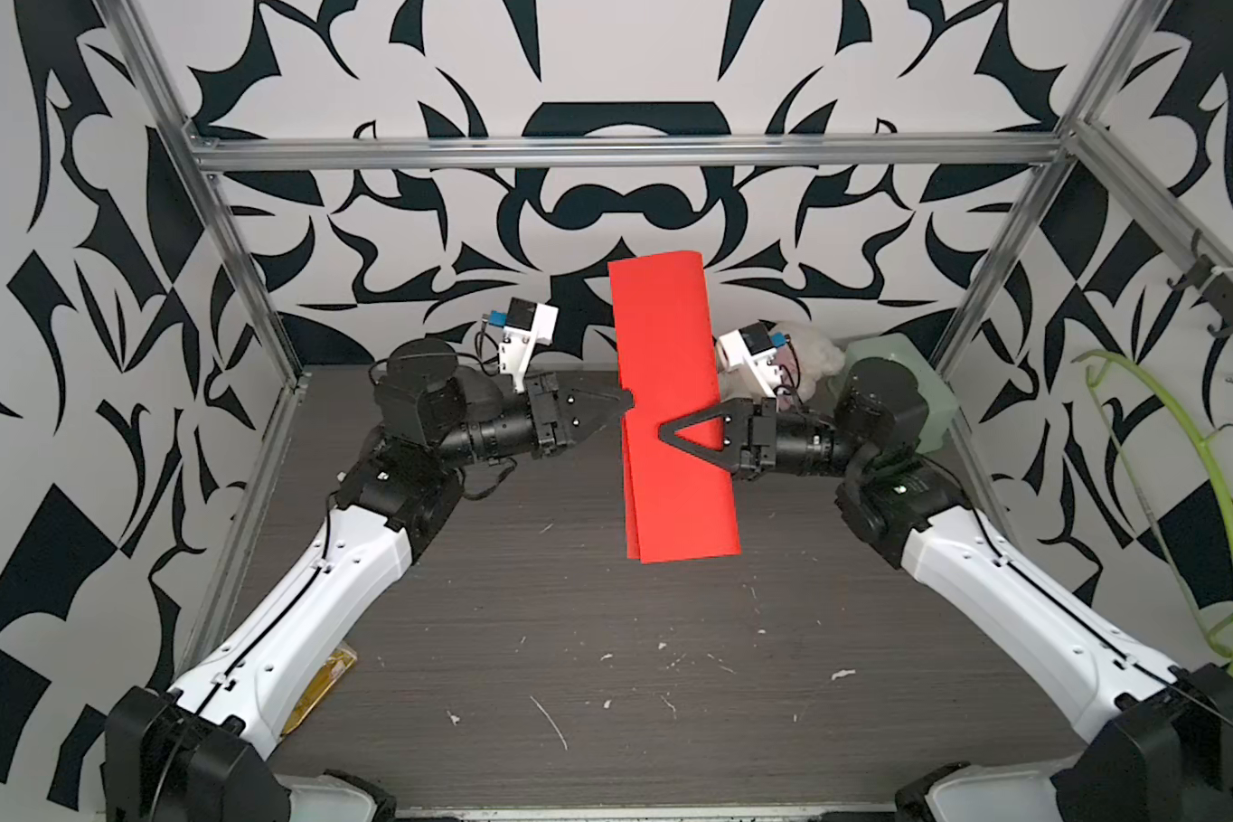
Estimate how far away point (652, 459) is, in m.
0.640
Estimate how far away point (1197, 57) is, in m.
0.767
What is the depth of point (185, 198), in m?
0.963
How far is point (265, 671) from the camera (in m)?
0.438
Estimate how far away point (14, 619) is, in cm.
66.7
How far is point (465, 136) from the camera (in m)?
0.937
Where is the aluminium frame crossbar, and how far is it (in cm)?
(1042, 150), 94.8 cm
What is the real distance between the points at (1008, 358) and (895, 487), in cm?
66.2
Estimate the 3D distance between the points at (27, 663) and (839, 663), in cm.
90.8
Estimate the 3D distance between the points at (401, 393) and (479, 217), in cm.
58.8
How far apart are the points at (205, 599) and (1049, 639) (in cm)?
103.0
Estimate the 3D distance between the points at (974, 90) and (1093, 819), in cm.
85.4
